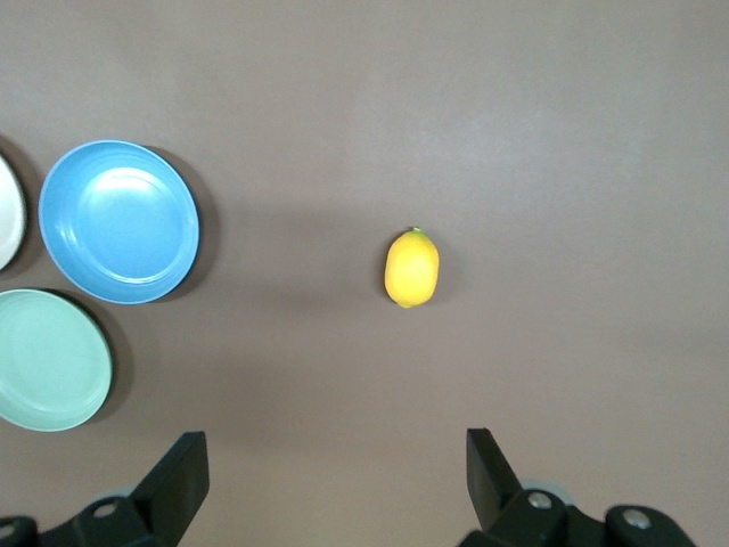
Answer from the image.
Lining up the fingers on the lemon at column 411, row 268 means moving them 0.062 m right and 0.030 m up.
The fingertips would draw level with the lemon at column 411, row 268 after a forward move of 0.324 m.
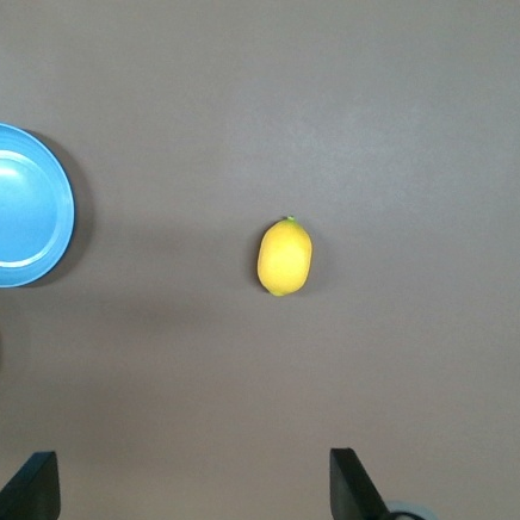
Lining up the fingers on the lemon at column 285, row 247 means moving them 0.080 m right and 0.064 m up.
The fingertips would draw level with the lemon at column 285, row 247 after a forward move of 0.357 m.
